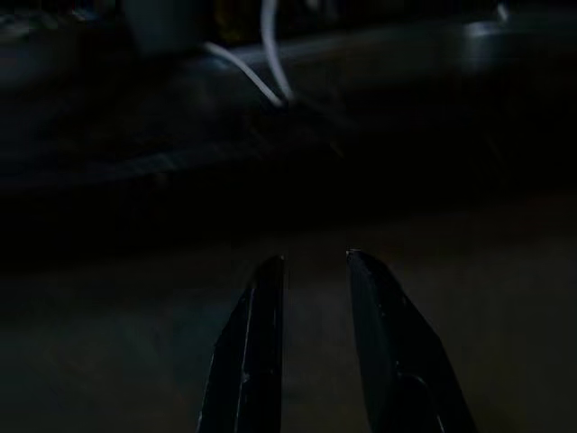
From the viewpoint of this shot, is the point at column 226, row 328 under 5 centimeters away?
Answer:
no
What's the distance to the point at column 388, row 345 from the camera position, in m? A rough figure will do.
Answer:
around 0.07 meters
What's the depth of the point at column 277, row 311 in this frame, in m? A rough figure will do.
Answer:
around 0.08 meters
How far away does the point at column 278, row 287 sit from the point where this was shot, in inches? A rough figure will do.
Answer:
around 4 inches
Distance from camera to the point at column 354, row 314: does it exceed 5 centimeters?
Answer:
yes
